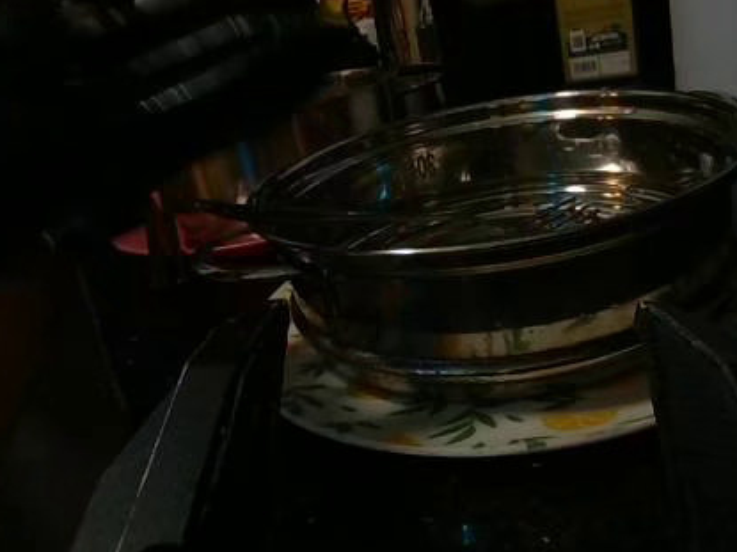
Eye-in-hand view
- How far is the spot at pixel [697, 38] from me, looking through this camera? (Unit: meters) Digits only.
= 0.380
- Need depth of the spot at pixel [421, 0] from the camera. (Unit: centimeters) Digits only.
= 59.0
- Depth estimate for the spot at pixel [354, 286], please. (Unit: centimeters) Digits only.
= 21.0
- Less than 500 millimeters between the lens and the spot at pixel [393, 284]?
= Yes
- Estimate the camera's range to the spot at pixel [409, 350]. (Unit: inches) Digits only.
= 8.3
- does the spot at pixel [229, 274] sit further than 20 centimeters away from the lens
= Yes
